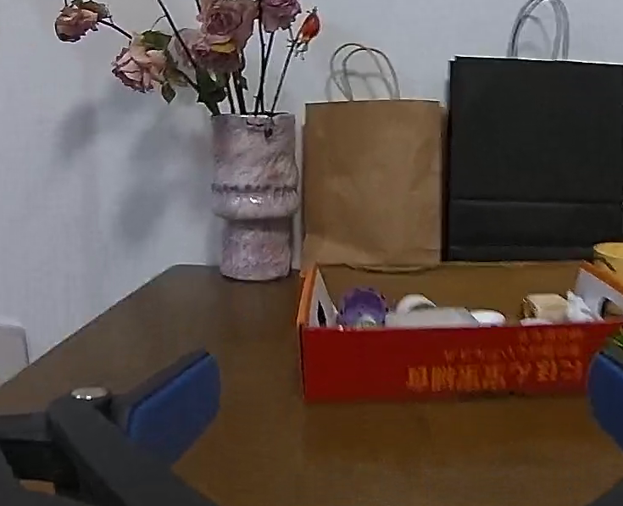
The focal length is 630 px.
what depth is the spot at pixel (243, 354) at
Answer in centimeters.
The camera is 64.6 centimeters from the spot at pixel (243, 354).
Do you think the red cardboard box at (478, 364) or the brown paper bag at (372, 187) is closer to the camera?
The red cardboard box is the nearer one.
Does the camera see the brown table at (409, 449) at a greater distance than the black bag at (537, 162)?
No
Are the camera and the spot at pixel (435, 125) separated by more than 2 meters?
No
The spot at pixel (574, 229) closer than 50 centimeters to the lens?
No
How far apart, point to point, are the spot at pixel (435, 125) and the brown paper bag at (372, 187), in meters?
They're about 0.128 meters apart.
